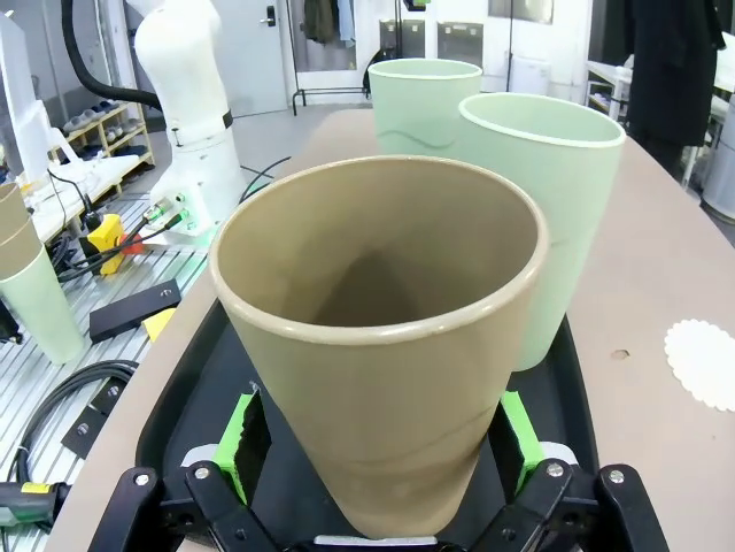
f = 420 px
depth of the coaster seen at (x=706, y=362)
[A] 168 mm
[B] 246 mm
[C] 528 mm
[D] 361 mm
B
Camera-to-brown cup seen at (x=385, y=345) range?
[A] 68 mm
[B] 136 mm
A
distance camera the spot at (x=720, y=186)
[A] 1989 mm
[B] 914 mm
A
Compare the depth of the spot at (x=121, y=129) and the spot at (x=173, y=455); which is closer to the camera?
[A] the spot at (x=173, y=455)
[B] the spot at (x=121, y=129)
A
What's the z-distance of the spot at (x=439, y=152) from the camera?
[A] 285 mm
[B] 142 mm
A
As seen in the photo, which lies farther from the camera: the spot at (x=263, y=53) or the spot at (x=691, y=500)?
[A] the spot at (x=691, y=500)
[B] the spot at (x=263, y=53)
B
